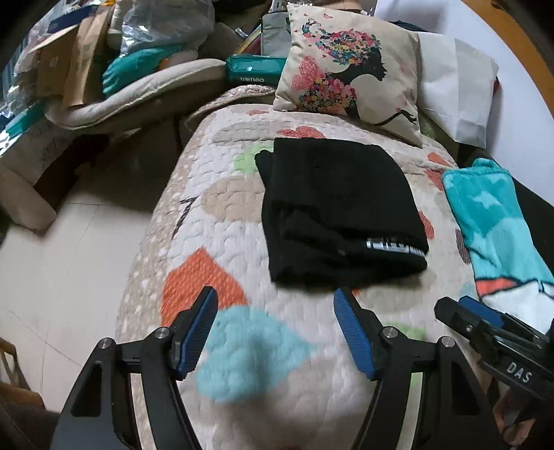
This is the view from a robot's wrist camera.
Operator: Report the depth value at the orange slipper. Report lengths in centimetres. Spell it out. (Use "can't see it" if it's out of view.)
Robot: can't see it
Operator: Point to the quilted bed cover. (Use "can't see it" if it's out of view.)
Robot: (242, 215)
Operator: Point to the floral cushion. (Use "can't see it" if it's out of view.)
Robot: (350, 69)
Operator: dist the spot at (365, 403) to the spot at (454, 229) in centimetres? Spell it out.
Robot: Thirty-three centimetres.
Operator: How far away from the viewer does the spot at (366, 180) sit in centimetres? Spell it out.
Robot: Twenty-three centimetres.
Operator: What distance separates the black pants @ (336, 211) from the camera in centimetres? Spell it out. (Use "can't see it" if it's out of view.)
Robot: Twenty centimetres.
